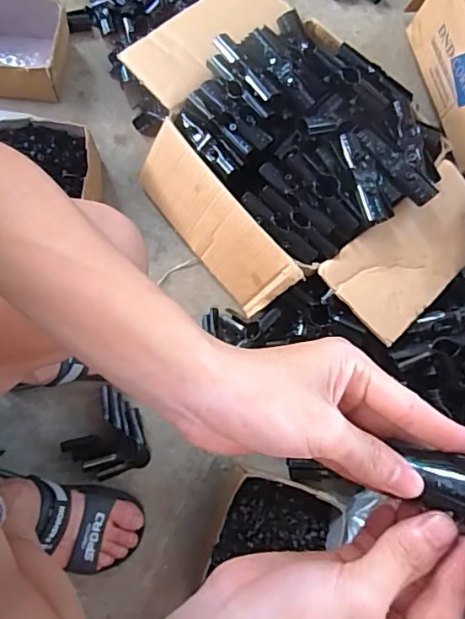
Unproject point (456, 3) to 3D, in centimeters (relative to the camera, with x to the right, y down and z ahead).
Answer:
(35.1, -48.4, 76.2)

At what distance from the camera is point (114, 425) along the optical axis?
2.341 feet

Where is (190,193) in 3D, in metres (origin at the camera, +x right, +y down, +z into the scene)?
(-0.064, -0.177, 0.723)

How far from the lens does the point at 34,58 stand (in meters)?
0.82

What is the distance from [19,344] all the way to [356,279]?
1.521 ft

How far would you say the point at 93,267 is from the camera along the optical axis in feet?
0.90

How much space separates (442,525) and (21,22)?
3.097 feet

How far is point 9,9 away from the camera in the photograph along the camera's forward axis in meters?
0.77

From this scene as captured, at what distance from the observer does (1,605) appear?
0.38 meters

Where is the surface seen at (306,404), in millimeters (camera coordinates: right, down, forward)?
(35, 45, 253)

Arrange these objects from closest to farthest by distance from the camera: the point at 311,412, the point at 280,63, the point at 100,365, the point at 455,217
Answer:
the point at 311,412
the point at 100,365
the point at 280,63
the point at 455,217

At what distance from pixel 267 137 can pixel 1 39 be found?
555mm

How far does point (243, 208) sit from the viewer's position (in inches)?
26.85

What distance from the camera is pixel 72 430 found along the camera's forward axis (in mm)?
730

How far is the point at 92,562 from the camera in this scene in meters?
0.68

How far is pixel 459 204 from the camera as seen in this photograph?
2.391 ft

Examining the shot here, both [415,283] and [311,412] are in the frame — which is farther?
[415,283]

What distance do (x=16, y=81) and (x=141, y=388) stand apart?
0.71 meters

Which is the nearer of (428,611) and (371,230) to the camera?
(428,611)

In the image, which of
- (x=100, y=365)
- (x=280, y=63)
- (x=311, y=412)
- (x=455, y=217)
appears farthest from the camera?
(x=455, y=217)

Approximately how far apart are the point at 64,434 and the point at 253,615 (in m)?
0.54

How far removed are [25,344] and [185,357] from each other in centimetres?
17.3
